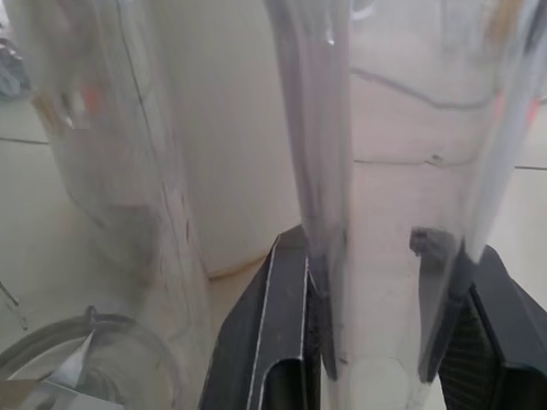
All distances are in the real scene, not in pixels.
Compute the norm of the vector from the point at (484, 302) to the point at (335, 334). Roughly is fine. 24 mm
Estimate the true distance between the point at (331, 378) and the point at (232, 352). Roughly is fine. 29 mm
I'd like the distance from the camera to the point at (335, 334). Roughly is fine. 73 mm
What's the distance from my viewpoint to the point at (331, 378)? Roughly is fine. 81 mm
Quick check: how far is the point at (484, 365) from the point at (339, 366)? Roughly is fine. 26 mm
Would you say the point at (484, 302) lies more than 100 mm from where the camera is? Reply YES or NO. NO
